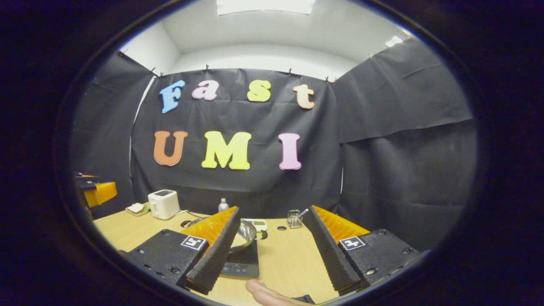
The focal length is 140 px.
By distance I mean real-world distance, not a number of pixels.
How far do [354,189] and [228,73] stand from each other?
64.44 inches

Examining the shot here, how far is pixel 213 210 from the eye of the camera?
903mm

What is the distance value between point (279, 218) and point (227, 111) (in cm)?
105.8

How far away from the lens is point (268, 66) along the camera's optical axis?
125.2cm

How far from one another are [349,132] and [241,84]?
1.07m

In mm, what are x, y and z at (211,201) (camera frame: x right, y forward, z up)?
(-471, 908, -388)

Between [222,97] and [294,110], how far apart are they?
649 millimetres

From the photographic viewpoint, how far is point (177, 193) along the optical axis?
0.85m

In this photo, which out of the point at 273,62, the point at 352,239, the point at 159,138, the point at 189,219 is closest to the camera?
the point at 352,239

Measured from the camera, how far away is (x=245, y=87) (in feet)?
3.61

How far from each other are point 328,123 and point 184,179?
4.265 feet

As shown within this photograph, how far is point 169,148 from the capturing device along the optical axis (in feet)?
2.90

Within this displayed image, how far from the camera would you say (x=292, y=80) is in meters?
1.18

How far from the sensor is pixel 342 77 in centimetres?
99.8

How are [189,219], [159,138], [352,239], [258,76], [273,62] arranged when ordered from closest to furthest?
1. [352,239]
2. [189,219]
3. [159,138]
4. [258,76]
5. [273,62]

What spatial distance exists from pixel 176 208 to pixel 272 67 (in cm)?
174.0

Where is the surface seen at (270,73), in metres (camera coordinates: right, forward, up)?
(-0.024, 1.166, 0.964)

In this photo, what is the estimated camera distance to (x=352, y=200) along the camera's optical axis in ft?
2.79

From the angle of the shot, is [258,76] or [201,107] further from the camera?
[258,76]

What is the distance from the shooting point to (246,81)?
1.11 m

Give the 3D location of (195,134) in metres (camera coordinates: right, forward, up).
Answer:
(-0.619, 0.949, 0.190)

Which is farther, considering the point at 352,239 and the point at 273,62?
the point at 273,62

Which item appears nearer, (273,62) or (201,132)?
(201,132)
